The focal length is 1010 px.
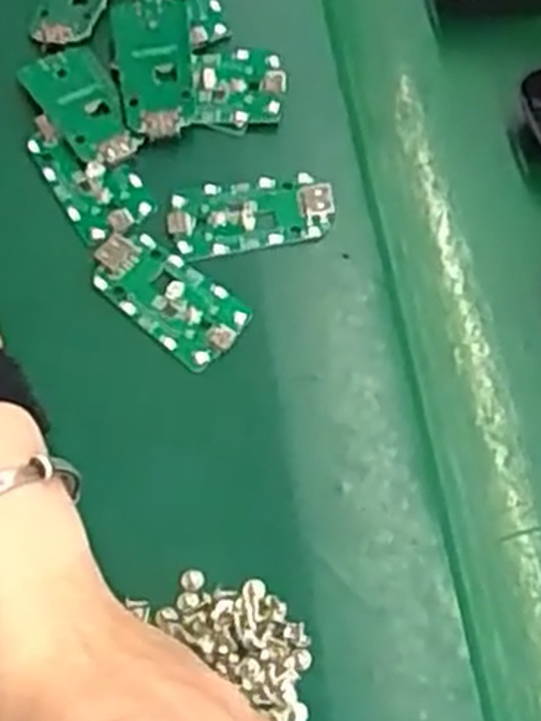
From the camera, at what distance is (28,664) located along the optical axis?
10.33 inches

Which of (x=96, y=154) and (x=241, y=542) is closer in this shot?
(x=241, y=542)

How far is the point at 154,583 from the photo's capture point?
344 millimetres

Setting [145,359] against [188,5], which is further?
[188,5]

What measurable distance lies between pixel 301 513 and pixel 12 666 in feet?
0.400

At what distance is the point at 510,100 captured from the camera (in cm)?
43.7

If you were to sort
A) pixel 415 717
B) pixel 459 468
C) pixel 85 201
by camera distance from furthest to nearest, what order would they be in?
1. pixel 85 201
2. pixel 459 468
3. pixel 415 717

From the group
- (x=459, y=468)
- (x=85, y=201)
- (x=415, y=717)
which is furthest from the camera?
(x=85, y=201)

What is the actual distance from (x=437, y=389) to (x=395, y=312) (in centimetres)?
3.5

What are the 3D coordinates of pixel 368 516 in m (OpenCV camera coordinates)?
(0.035, 0.055, 0.351)

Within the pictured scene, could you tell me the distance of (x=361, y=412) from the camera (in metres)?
0.368

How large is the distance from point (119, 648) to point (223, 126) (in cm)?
23.0

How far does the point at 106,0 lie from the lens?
17.82 inches

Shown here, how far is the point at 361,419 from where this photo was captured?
0.367m

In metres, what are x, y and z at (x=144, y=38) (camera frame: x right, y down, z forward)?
(-0.053, -0.134, 0.434)

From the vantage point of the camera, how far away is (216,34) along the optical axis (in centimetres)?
44.4

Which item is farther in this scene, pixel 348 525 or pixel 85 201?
pixel 85 201

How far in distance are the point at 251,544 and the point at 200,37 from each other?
223 mm

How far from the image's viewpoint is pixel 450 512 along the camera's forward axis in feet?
1.166

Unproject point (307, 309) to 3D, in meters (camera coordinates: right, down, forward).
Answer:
(0.014, -0.019, 0.387)

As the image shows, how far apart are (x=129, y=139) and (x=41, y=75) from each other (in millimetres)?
52

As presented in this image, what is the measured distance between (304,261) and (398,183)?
5.2 cm

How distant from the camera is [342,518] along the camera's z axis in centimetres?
35.1
